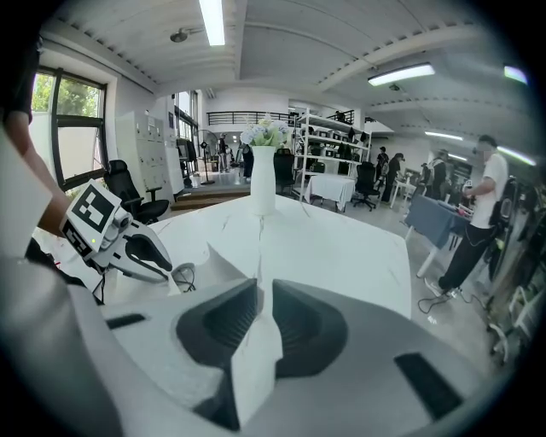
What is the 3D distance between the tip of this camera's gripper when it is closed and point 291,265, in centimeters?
16.9

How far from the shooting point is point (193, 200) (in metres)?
2.576

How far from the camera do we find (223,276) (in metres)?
0.229

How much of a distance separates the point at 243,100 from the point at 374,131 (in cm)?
528.6

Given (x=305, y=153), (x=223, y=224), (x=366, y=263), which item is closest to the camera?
(x=366, y=263)

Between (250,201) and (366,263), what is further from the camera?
(250,201)

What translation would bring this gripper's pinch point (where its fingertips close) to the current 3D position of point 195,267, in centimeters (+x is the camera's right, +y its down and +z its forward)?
(-14.3, 5.2, 13.3)

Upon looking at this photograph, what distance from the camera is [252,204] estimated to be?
0.458m

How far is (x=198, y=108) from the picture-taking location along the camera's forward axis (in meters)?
4.265

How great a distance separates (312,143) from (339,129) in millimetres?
851

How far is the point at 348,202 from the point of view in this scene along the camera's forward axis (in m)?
2.958

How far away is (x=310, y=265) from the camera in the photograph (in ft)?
0.842

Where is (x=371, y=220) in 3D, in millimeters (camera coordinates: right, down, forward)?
(2028, 60, 2087)

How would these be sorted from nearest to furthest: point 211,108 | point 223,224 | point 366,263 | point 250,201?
point 366,263
point 223,224
point 250,201
point 211,108

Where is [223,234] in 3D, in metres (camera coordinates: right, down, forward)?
(-0.127, 0.049, 0.358)

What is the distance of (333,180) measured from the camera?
1867 millimetres

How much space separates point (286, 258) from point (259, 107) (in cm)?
608.3

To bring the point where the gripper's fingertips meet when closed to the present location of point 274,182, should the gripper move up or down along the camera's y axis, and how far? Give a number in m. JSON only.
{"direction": "up", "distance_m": 0.174}

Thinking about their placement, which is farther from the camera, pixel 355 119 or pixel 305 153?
pixel 355 119

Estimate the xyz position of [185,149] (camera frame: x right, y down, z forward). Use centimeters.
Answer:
(-253.4, -210.8, 331.7)

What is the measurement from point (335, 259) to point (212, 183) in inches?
148.16

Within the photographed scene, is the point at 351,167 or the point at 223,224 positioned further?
the point at 351,167

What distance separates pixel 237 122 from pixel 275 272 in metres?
6.085

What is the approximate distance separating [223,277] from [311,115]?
10.098 ft

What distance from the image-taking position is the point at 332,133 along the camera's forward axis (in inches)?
97.41

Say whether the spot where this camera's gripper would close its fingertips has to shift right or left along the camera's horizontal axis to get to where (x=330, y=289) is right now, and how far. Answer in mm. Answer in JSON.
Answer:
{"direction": "right", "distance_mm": 121}

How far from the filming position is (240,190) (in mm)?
2884
